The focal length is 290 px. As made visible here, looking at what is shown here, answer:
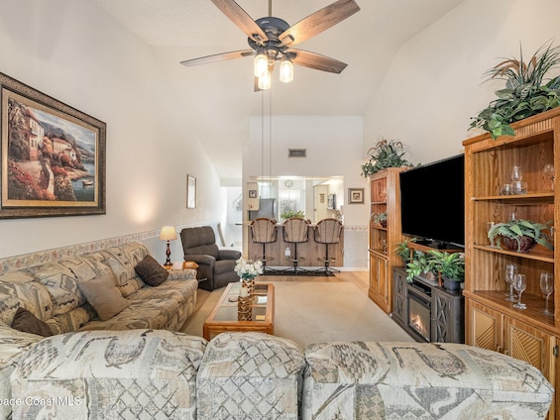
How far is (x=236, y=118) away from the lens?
6373mm

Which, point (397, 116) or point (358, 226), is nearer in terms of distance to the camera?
point (397, 116)

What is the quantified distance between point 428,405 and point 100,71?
393 centimetres

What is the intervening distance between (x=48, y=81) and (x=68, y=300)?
1873 millimetres

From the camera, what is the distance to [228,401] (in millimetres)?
733

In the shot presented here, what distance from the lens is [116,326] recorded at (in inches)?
85.0

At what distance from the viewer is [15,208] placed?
6.81 ft

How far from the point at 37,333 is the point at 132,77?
3384 millimetres

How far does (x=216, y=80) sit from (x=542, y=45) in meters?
4.25

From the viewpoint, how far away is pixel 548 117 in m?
1.64

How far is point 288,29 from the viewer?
2209 millimetres

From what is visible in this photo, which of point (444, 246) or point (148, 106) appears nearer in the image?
point (444, 246)

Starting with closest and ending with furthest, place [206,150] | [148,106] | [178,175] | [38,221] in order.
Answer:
1. [38,221]
2. [148,106]
3. [178,175]
4. [206,150]

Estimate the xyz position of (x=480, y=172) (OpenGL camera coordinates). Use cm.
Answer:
(152, 28, -226)

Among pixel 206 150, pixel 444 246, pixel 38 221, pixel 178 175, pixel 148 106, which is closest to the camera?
pixel 38 221

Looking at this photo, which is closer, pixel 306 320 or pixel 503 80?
pixel 503 80

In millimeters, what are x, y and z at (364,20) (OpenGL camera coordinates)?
(1048, 2381, -3647)

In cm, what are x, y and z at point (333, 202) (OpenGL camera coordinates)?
(133, 19, -728)

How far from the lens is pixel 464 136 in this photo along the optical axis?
306 cm

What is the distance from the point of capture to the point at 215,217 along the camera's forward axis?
9027 millimetres

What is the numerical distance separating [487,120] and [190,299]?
3256 mm

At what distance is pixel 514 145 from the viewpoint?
2.14 metres

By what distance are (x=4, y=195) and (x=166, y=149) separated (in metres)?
3.16
